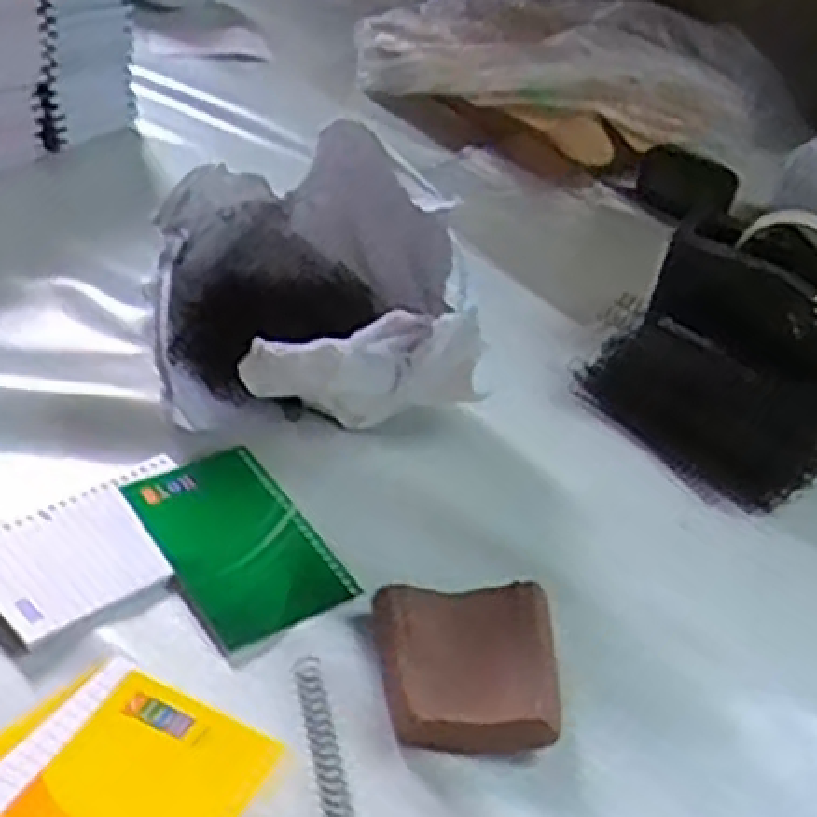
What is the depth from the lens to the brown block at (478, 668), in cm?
51.1
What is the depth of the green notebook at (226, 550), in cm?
56.5
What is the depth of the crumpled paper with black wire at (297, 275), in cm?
65.1
